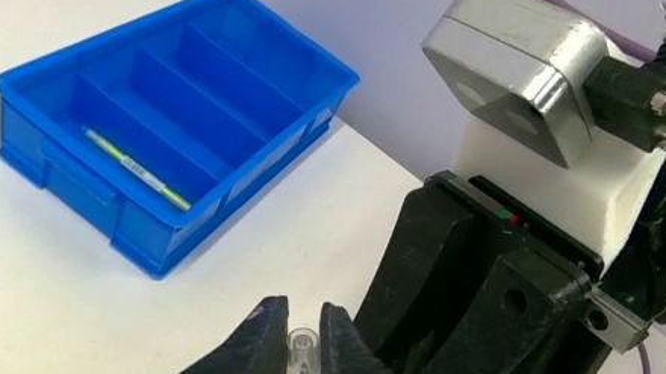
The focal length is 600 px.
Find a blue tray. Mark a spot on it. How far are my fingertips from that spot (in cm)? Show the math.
Where the fingertips would meet: at (301, 315), depth ≈ 14.9 cm
Blue tray: at (229, 91), depth ≈ 68.4 cm
Ahead = object depth - fingertip depth = 68.4 - 14.9 = 53.5 cm
Right of the fingertips ≈ -10.4 cm
Down from the fingertips ≈ -19.8 cm
Total distance = √(ahead² + right² + down²) = √(53.5² + (-10.4)² + (-19.8)²) = 58.0 cm
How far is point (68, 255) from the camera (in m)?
0.499
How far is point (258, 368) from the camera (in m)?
0.098
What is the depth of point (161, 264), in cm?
50.4
